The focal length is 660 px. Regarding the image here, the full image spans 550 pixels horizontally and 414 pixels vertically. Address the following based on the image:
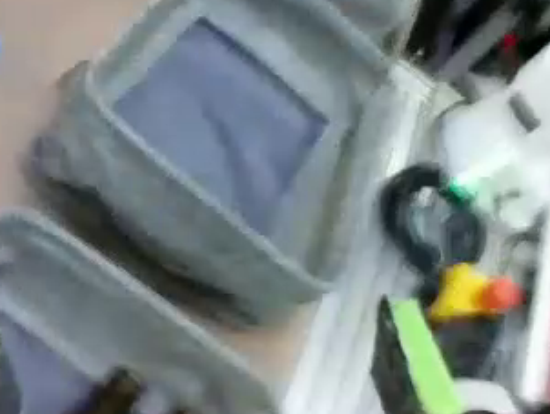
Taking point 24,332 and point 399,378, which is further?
point 24,332

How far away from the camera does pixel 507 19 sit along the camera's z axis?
1896 mm

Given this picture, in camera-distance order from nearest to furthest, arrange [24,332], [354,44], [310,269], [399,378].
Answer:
1. [399,378]
2. [24,332]
3. [310,269]
4. [354,44]

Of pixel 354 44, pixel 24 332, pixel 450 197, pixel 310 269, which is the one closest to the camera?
pixel 24 332

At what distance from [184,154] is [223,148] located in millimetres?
39

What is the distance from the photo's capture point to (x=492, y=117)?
2.871 feet

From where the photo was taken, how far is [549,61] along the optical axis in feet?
2.646

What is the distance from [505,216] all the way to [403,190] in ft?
0.630

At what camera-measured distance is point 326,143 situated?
0.618 metres

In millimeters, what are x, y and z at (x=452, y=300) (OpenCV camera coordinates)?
(214, 112, 770)

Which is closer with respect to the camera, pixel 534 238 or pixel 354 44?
pixel 354 44

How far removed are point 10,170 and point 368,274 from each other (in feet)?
1.510

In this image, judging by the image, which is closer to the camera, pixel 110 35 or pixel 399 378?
pixel 399 378

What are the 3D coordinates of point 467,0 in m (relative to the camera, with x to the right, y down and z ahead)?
(0.717, -0.731, 2.267)

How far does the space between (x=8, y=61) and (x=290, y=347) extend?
0.319 m

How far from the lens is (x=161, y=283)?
47.9 centimetres

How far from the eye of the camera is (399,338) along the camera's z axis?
13.2 centimetres

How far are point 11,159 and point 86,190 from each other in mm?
78

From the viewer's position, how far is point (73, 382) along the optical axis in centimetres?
40.5

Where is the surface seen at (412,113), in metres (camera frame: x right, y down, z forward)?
(0.209, -0.137, 0.978)

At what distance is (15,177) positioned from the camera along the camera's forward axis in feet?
1.470

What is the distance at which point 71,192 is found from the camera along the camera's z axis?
0.442 metres

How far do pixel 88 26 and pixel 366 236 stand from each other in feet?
1.415
